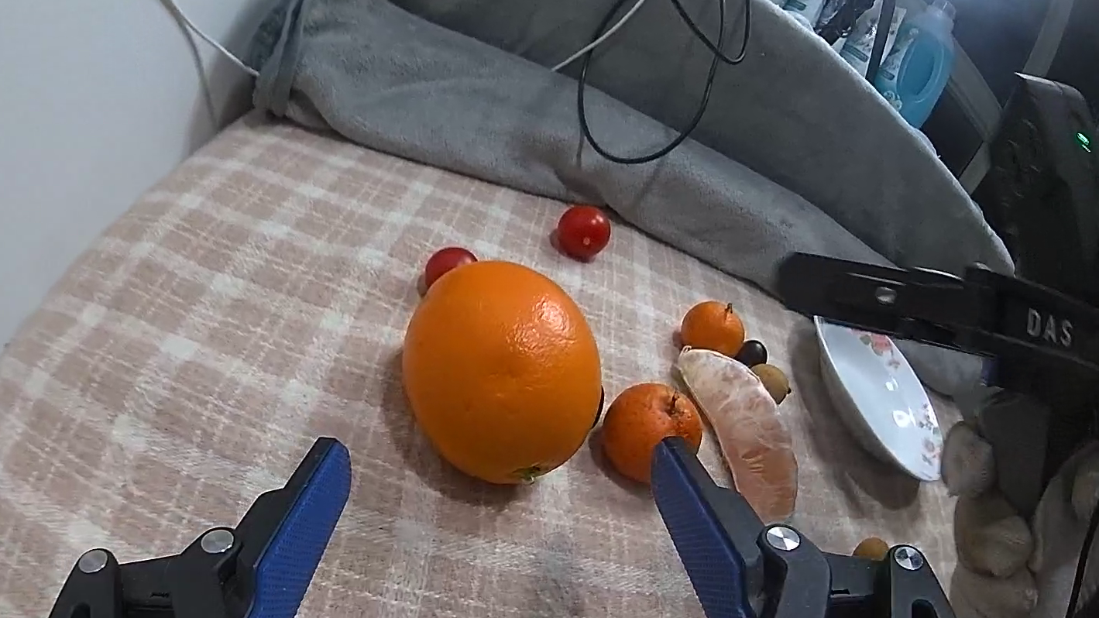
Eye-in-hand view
### If a label said the large orange at (501, 373) is longer than the red tomato at (582, 233), would the label be inaccurate?
A: no
B: yes
A

### Would `dist(the peeled citrus segment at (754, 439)) > dist(the large orange at (501, 373))` evaluate to true, with dist measured from the camera?
A: no
B: yes
B

### In a swap of the peeled citrus segment and the large orange at (501, 373), is the large orange at (501, 373)'s trip across the image toward the left or right?
A: right
B: left
A

### Which side of the image centre has room free of the peeled citrus segment, right or left?
A: left
B: right
A

### Suppose the red tomato at (582, 233) and the large orange at (501, 373) were aligned directly in front of the lens, one behind the other. Which would hide the other, the large orange at (501, 373) or the red tomato at (582, 233)?
A: the large orange
B: the red tomato
A

### Would it be wrong to call the red tomato at (582, 233) the smaller one compared with the large orange at (501, 373)?
A: yes
B: no
B

